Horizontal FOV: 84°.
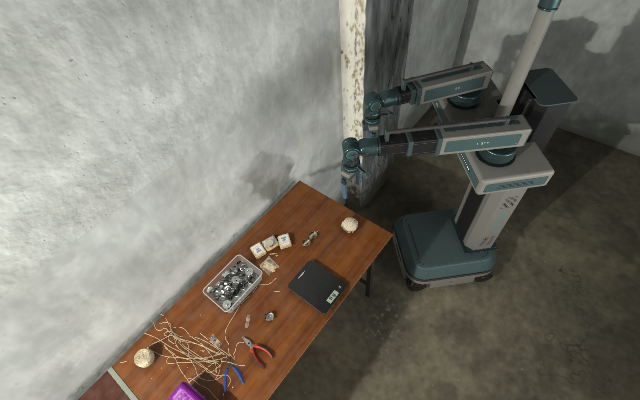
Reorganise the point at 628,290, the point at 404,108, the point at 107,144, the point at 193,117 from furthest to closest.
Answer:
the point at 404,108, the point at 628,290, the point at 193,117, the point at 107,144

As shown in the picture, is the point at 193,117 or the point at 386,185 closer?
the point at 193,117

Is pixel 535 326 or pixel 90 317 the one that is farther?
pixel 535 326

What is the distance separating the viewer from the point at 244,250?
1741 millimetres

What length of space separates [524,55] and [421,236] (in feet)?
4.11

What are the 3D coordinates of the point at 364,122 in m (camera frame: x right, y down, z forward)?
(0.194, -0.338, 1.556)

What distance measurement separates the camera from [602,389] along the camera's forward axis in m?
1.91

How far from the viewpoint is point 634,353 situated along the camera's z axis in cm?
200.4

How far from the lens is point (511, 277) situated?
7.611ft

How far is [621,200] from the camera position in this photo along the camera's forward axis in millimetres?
2600

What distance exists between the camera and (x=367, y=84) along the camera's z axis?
184.5 centimetres

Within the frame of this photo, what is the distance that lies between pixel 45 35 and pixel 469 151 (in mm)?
1294

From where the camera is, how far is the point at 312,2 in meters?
1.44

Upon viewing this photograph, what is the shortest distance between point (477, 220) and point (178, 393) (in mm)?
1634

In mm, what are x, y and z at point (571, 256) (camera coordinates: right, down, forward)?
(1671, 375, 2374)

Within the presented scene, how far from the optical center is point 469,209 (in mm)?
2033

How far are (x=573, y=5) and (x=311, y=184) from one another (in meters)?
2.19

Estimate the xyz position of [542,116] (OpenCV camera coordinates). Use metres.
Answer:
(0.846, -0.318, 1.359)

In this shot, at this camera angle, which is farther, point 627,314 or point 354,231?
point 627,314

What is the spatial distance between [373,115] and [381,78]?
1.838ft

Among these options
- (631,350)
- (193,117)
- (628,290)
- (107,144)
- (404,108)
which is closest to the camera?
(107,144)

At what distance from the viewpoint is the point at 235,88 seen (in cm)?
133.1

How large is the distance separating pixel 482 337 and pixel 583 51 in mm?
2169
